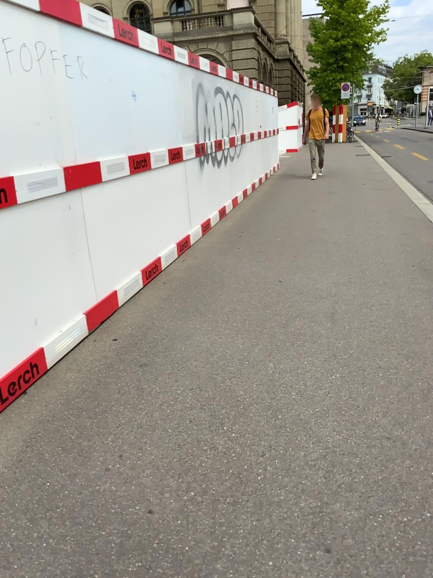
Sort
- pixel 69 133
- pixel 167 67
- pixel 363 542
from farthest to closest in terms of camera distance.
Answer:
pixel 167 67 > pixel 69 133 > pixel 363 542

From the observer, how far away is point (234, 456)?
2053mm

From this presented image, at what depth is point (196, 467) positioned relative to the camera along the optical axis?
1.99 meters

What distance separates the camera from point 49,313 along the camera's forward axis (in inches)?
113

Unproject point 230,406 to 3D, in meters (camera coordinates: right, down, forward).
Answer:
(0.06, 0.60, 2.41)

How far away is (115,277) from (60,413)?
150 cm

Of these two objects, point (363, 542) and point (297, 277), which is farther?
point (297, 277)

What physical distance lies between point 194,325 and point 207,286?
0.81 metres

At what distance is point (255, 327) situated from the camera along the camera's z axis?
3322mm

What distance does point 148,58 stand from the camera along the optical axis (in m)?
4.30

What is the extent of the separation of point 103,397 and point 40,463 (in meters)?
0.53

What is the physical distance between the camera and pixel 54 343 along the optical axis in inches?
114

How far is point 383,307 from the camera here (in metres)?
3.61

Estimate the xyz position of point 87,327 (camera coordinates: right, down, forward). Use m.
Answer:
(-0.89, 0.28, 3.30)

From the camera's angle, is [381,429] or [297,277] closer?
[381,429]

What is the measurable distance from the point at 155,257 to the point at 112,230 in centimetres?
91

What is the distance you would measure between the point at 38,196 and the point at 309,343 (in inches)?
73.3

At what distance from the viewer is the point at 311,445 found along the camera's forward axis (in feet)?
6.91

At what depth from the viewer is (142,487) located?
1891 millimetres

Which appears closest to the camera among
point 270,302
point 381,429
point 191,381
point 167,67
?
point 381,429

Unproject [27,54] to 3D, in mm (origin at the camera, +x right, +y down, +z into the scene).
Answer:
(-1036, -1267, 2605)

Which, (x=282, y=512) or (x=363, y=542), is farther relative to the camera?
(x=282, y=512)

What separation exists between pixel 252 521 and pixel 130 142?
3159 millimetres
